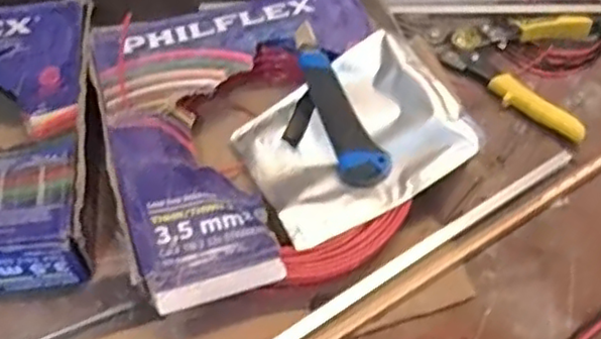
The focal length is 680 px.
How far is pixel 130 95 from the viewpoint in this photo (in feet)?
1.991

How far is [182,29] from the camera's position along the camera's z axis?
2.133 feet

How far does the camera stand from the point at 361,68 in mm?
629

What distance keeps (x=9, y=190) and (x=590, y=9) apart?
0.605m

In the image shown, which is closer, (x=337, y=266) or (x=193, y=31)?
(x=337, y=266)

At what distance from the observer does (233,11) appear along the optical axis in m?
0.663

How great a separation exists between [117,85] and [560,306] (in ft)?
1.416

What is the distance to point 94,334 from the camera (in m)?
0.558

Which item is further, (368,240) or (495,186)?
(495,186)

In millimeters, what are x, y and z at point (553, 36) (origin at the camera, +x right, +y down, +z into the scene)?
(269, -141, 709)

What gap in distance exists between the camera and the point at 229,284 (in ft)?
1.721

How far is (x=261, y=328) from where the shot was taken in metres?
0.560

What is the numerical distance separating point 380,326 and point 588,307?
0.600 feet

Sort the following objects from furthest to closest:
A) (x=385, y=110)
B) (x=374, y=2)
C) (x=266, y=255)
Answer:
(x=374, y=2), (x=385, y=110), (x=266, y=255)

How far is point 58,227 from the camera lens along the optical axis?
0.533 metres

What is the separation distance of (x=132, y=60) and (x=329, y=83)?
0.179 metres

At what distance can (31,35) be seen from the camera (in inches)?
25.54

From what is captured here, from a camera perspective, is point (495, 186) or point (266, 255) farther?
point (495, 186)

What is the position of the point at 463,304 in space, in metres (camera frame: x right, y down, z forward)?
(0.139, 0.115, 0.571)

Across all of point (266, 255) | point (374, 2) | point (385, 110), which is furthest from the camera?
point (374, 2)

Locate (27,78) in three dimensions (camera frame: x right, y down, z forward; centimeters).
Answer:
(-24.6, -8.2, 63.1)

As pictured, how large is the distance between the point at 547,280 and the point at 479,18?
1.005 feet

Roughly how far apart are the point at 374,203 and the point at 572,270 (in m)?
0.190
